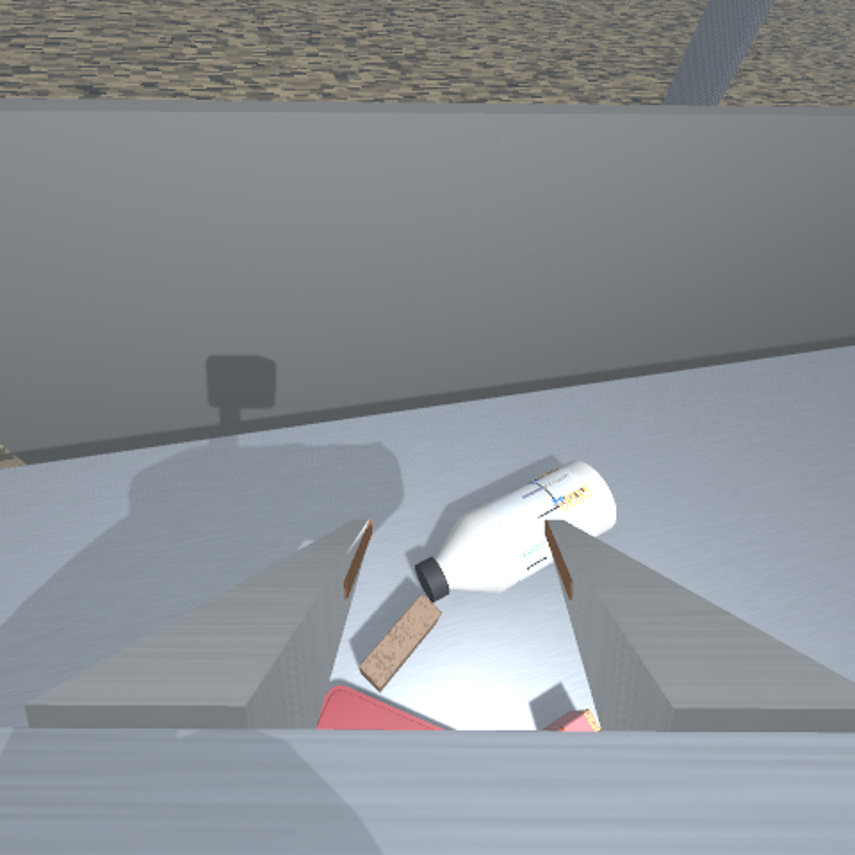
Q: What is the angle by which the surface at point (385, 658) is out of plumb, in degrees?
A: 89 deg
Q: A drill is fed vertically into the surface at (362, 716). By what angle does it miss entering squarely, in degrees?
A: 0 deg
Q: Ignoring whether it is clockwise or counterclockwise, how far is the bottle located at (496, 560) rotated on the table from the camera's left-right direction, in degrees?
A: 28 deg
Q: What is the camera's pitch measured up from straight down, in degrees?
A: 32 deg
